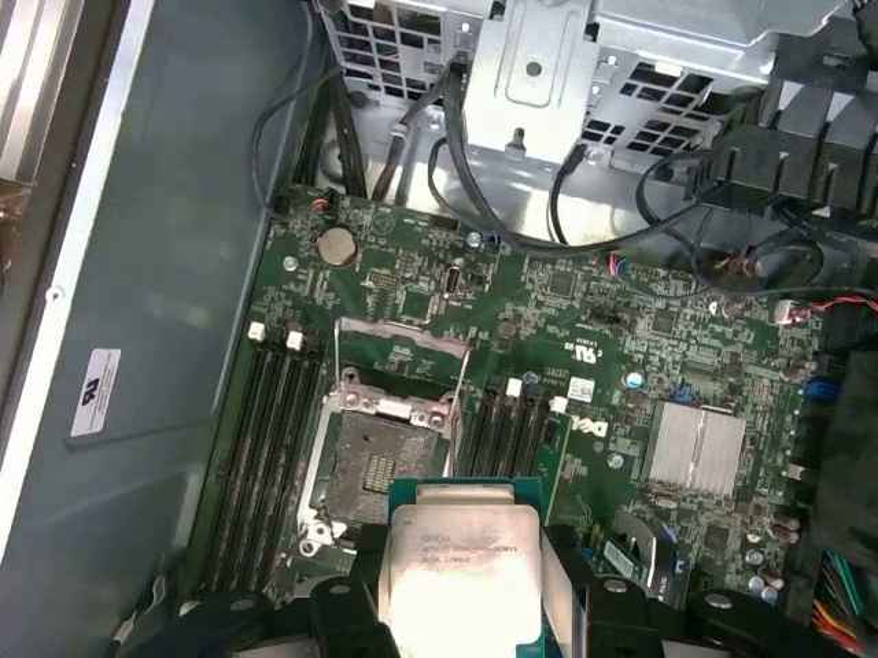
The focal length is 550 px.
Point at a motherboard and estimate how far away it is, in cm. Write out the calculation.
Position in the image: (409, 348)
Opposite edges: (229, 384), (798, 511)
Span in the image = √((798 - 229)² + (511 - 384)²) = 583 px
Real span ≈ 31.1 cm
Distance = focal length · real span / span in the image = 550 · 31.1 / 583 = 29.3 cm
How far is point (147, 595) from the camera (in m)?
0.265
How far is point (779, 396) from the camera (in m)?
0.290
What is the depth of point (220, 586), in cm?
28.5
